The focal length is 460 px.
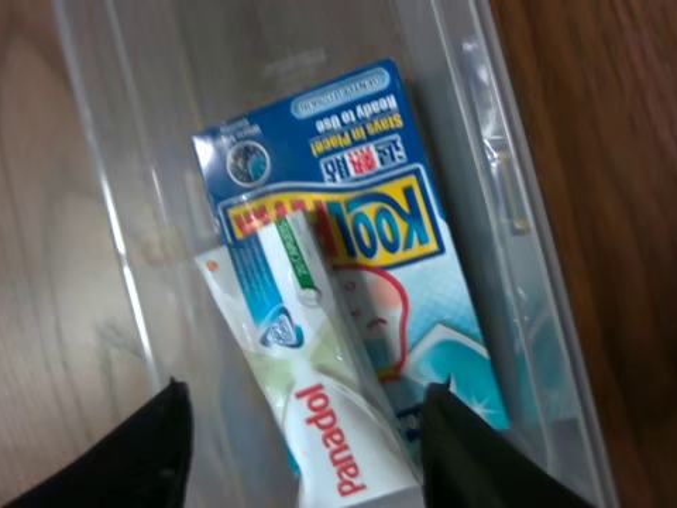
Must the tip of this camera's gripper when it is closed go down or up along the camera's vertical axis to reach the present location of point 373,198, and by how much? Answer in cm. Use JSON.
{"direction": "up", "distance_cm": 5.9}

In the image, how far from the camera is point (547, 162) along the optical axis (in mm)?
231

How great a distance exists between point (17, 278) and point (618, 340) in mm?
327

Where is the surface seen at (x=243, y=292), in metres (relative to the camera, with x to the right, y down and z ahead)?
(-0.039, 0.016, 0.184)

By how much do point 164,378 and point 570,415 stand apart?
214mm

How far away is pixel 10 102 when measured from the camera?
25.0 centimetres

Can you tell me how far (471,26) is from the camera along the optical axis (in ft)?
0.753

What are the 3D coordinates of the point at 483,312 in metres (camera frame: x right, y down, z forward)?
(0.072, 0.029, 0.235)

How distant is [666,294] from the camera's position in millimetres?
229

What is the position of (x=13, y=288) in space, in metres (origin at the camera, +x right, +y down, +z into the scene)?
(-0.192, 0.020, 0.255)

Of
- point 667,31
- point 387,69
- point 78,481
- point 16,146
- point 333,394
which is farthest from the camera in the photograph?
point 16,146

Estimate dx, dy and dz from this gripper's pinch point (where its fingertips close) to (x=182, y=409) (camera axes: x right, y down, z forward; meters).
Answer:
(-0.025, -0.002, -0.003)

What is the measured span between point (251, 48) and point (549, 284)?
7.63 inches

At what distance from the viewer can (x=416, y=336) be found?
20.8cm

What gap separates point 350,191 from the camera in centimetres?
20.6

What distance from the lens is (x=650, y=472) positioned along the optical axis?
23.3cm

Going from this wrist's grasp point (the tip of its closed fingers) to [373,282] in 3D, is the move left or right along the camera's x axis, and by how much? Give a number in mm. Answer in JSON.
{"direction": "right", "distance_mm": 22}

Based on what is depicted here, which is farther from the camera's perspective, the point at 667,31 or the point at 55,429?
the point at 55,429

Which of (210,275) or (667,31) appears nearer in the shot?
(210,275)

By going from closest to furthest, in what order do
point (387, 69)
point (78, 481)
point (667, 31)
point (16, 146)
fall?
1. point (78, 481)
2. point (387, 69)
3. point (667, 31)
4. point (16, 146)

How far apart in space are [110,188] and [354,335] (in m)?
0.161

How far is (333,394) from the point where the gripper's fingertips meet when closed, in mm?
90

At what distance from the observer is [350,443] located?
18.3cm

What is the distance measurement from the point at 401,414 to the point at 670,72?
204 millimetres

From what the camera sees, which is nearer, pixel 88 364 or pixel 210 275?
pixel 210 275

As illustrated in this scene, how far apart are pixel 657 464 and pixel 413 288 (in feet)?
0.500

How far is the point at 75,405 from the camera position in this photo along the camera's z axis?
0.838 ft
